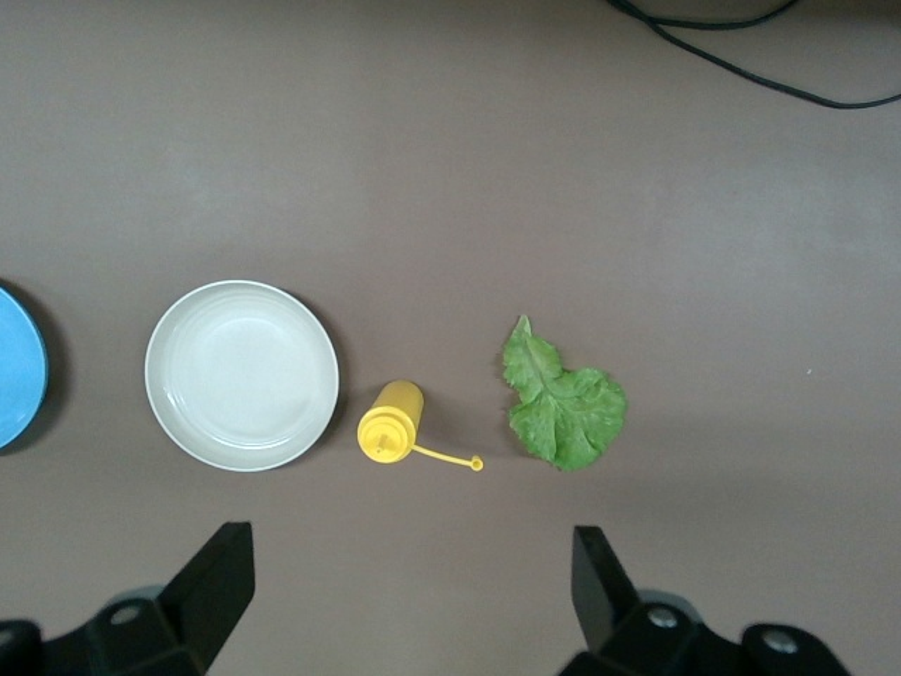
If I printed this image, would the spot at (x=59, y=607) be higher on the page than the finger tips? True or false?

False

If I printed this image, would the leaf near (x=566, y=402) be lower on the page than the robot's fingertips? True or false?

False

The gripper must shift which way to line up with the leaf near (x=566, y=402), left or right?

right

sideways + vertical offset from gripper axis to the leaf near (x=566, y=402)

Right 5.2 inches, down 2.0 inches

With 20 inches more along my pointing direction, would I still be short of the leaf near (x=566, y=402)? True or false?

False

